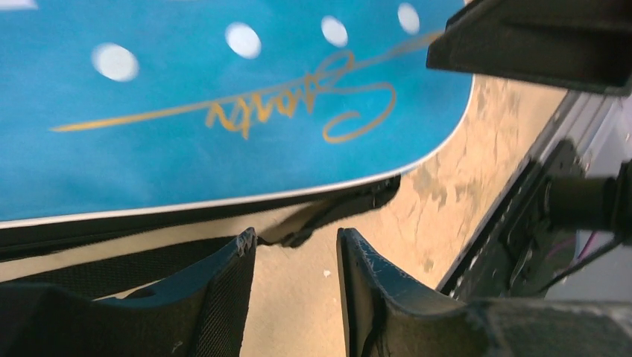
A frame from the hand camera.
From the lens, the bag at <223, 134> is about 6.6 in away.
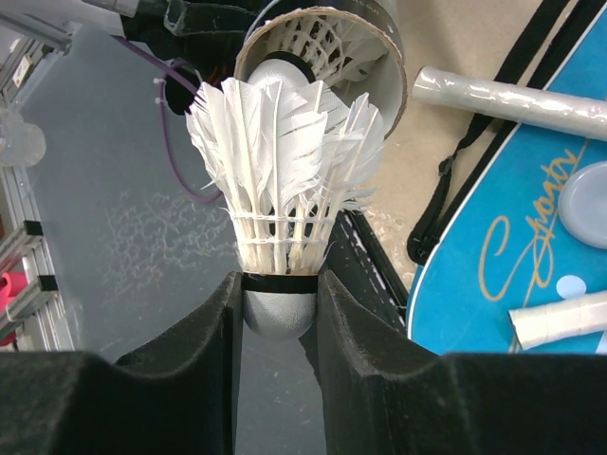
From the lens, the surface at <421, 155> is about 15.5 in away.
